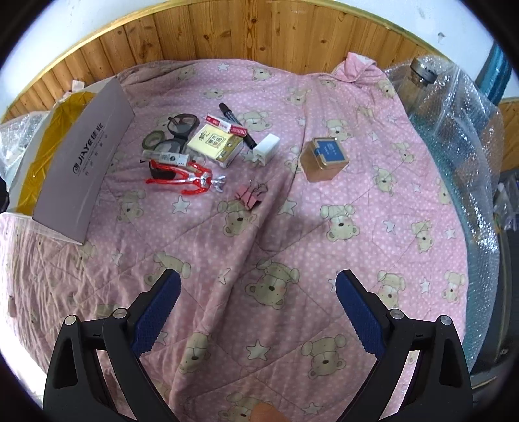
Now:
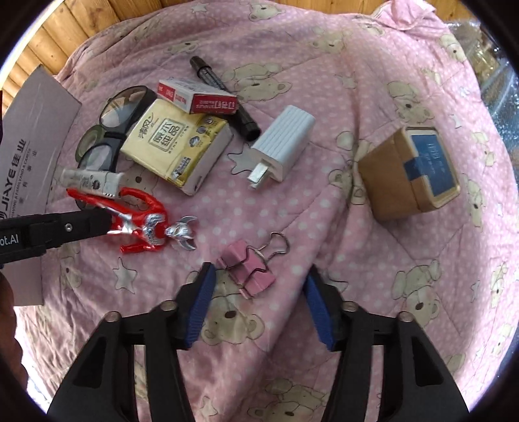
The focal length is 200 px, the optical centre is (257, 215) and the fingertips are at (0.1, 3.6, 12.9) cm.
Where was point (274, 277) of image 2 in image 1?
[261, 200]
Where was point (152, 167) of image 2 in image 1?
[207, 153]
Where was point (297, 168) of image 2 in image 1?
[272, 160]
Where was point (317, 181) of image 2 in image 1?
[280, 165]
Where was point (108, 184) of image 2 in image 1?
[180, 158]
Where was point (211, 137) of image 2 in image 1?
[236, 144]
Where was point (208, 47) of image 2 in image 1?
[229, 97]
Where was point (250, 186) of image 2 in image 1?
[251, 166]
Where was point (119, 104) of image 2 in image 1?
[177, 121]
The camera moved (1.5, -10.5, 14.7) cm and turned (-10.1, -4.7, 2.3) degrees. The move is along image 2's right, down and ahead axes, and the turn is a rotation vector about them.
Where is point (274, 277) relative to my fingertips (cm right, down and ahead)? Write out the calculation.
Same point in image 1: (261, 200)
Lens distortion: small
With the camera's turn undone = (261, 200) rotated by (10.1, 4.7, -2.3) degrees = (277, 163)
Shift in y = 163 - 277 = -114 px
Pixels from centre = 163 - 215 = -52 px
Depth = (focal length * move down - pixels from centre * move ahead) / shift = (200 * (-10.5) - (-52) * 14.7) / (-114) = (-2100 - (-764.4)) / (-114) = -1335.6 / (-114) = 11.7 cm
Right of the camera ≈ 1.1 cm
Down from the camera ≈ 3.8 cm
From the fingertips = (right, down, depth) - fingertips = (1.1, 3.8, 11.7) - (0.1, 3.6, 12.9) = (1.0, 0.2, -1.2) cm
Would closing now pinch that exact spot? yes
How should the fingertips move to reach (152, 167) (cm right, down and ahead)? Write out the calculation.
Same point in image 1: (207, 153)
Lens distortion: too large to triangulate
Estimated depth ≈ 11.8 cm
Right of the camera ≈ -7.0 cm
Down from the camera ≈ -3.2 cm
From the fingertips = (right, down, depth) - fingertips = (-7.0, -3.2, 11.8) - (0.1, 3.6, 12.9) = (-7.1, -6.8, -1.1) cm
Would closing now pinch that exact spot? no
